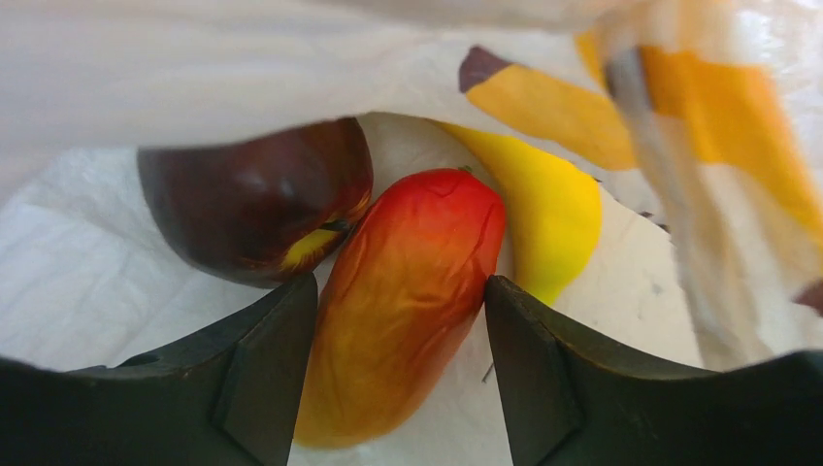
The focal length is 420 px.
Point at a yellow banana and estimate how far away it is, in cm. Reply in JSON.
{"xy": [543, 215], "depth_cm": 15.8}
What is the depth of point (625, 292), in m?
0.18
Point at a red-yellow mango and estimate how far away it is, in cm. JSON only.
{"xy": [388, 350], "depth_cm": 13.5}
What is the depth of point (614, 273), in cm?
18.6
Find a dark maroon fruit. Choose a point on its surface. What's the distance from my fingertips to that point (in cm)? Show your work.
Where the fingertips would meet: pixel (399, 284), depth ≈ 14.9 cm
Dark maroon fruit: pixel (252, 204), depth ≈ 12.0 cm
Ahead = object depth - fingertip depth = 12.0 - 14.9 = -2.9 cm
Right of the fingertips ≈ -4.1 cm
Down from the fingertips ≈ -2.6 cm
Distance = sqrt(ahead^2 + right^2 + down^2) = sqrt((-2.9)^2 + (-4.1)^2 + (-2.6)^2) = 5.7 cm
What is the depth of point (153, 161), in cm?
12.4
